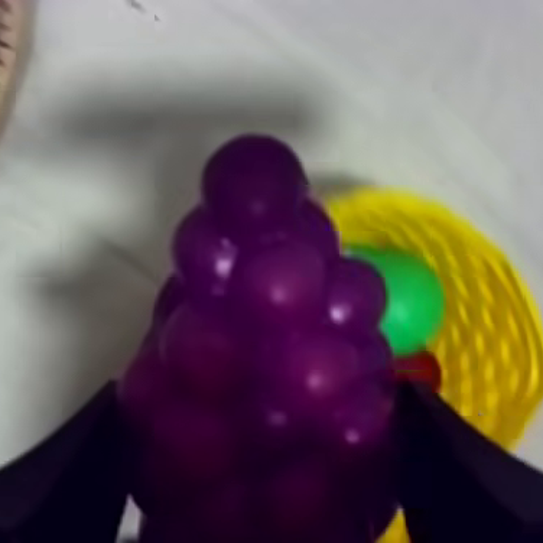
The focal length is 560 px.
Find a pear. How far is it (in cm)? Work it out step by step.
Position in the image: (409, 301)
Opposite edges: (385, 249), (427, 344)
Size in the image = √((427 - 385)² + (344 - 249)²) = 104 px
Physical size ≈ 6.0 cm
Distance = focal length × physical size / size in the image = 560 × 6.0 / 104 = 32.3 cm
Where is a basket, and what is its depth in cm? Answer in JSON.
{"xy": [498, 332], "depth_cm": 31.3}
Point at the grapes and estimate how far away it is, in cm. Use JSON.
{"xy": [269, 347], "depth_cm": 11.0}
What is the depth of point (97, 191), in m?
0.31
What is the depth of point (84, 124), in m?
0.31
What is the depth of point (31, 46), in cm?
29.5
